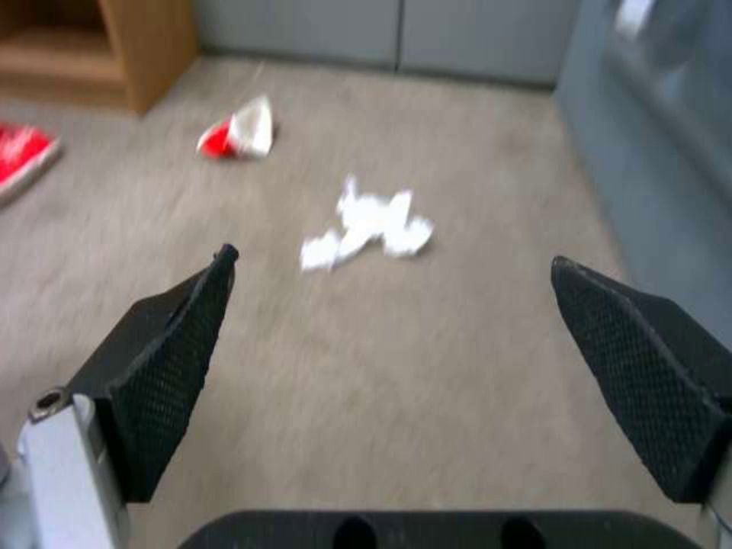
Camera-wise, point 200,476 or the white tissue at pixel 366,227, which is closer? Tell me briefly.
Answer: Point 200,476, by the look of it.
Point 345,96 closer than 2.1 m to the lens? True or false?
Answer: true
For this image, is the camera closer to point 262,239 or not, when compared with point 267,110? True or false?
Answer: true
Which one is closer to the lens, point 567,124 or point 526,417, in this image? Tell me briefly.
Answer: Closer: point 526,417
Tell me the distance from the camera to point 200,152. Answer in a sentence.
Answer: The camera is 0.743 m from point 200,152.
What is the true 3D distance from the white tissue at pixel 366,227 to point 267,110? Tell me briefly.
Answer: approx 0.341 m
